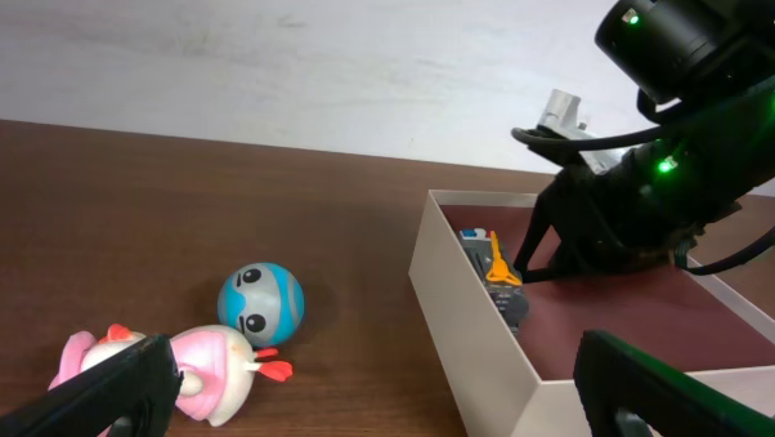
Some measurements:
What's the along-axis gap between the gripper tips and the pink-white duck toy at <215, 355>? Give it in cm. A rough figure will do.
approx. 10 cm
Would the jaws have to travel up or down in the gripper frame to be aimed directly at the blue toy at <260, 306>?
down
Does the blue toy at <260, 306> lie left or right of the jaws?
left
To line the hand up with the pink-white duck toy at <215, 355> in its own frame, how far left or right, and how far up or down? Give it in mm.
left by 92 mm, down by 106 mm
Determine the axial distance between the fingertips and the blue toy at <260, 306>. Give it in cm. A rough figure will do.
approx. 14 cm
